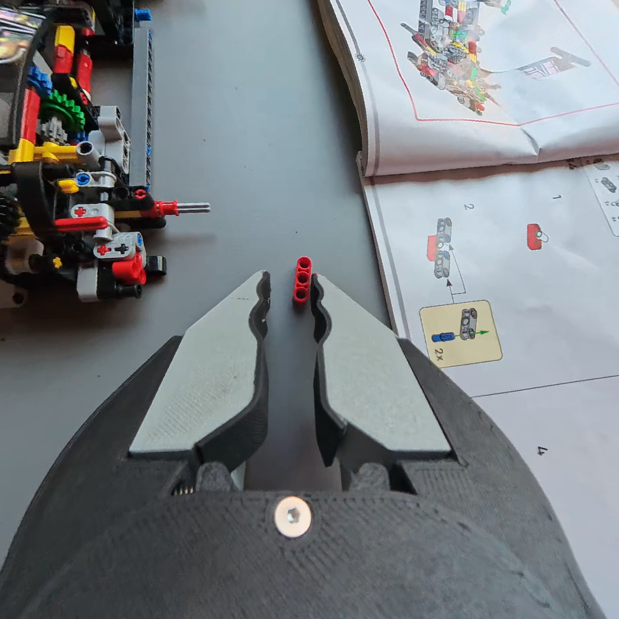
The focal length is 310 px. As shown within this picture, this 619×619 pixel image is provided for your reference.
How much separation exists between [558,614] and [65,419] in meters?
0.163

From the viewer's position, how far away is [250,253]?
0.157 meters

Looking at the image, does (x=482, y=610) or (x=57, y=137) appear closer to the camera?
(x=482, y=610)

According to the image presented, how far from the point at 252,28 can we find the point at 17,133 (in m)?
0.163

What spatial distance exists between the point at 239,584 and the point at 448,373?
133 mm

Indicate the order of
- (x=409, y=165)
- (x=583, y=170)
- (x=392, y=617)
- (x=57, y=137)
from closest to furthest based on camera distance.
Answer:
(x=392, y=617) < (x=57, y=137) < (x=409, y=165) < (x=583, y=170)

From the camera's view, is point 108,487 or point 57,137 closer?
point 108,487

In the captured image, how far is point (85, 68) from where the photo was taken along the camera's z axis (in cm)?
15.9

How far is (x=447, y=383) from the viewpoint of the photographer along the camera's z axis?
83 millimetres

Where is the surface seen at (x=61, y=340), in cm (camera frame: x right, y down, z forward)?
(-11.5, 1.4, 13.5)

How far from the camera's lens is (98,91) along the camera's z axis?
166 millimetres

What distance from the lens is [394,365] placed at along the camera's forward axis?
8.7cm

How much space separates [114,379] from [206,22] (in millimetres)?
221

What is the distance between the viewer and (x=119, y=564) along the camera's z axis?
0.142ft

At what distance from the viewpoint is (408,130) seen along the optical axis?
0.523 ft

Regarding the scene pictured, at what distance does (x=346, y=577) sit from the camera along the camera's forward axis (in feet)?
0.145

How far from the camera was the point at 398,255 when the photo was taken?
16.2 centimetres

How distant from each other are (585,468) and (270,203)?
198mm

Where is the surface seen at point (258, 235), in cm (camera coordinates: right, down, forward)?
(-2.7, -4.0, 15.9)

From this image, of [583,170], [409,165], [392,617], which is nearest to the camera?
[392,617]

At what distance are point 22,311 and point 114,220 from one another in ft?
0.210

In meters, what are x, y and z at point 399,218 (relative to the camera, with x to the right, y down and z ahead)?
(0.048, -0.050, 0.168)

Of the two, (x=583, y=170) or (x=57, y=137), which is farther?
(x=583, y=170)
